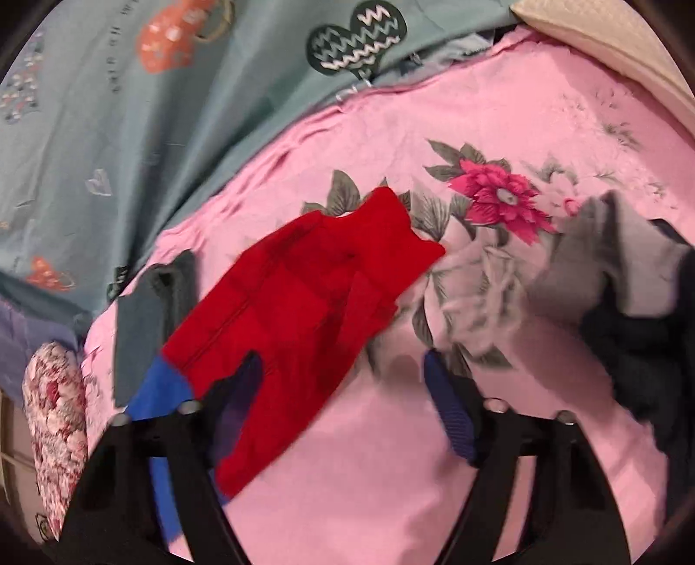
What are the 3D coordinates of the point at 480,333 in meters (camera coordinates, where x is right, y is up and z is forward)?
(0.070, -0.025, 0.123)

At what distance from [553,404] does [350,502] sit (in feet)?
0.38

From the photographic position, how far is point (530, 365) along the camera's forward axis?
10.3 cm

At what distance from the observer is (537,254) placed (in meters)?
0.12

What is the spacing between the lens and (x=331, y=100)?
261 millimetres

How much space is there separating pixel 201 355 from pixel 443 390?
0.557ft

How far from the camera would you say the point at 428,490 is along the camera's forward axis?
9.7 centimetres

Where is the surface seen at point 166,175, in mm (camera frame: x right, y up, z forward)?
(-251, 153, 293)

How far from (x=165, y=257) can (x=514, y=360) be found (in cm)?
38.0

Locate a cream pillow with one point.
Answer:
[608, 34]

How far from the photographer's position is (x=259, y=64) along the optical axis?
22.7cm

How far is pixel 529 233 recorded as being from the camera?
0.431 feet

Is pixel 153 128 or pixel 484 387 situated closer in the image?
pixel 484 387

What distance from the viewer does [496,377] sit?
10.9cm

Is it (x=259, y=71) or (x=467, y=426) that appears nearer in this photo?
(x=467, y=426)

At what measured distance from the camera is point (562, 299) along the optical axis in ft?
0.33

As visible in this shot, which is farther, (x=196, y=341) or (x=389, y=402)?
(x=196, y=341)

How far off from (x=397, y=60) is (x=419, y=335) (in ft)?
1.03
